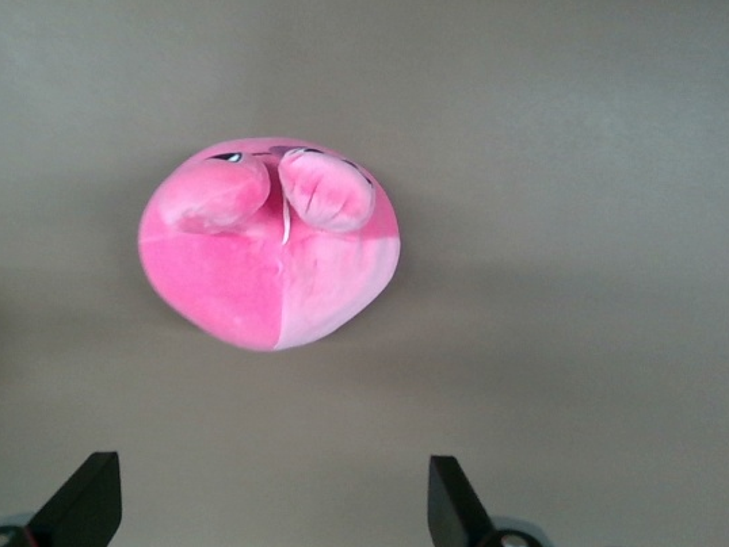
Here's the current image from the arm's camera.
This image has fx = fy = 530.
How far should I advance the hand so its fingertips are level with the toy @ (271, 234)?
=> 14.5 centimeters
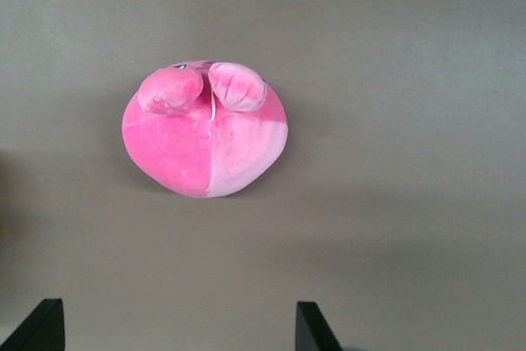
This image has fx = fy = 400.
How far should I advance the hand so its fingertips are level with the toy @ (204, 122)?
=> 21.8 centimeters
